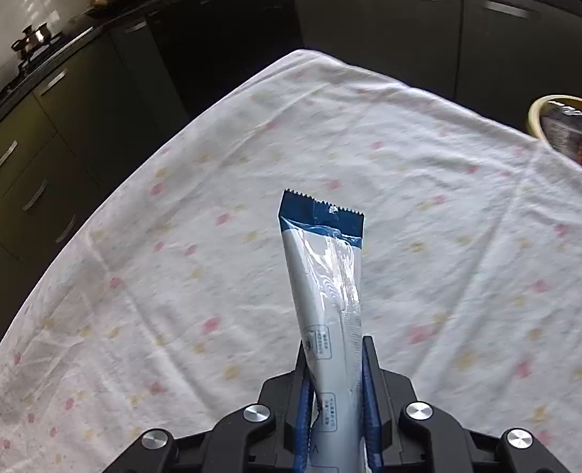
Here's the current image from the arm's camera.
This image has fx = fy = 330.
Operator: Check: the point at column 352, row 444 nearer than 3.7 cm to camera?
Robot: Nope.
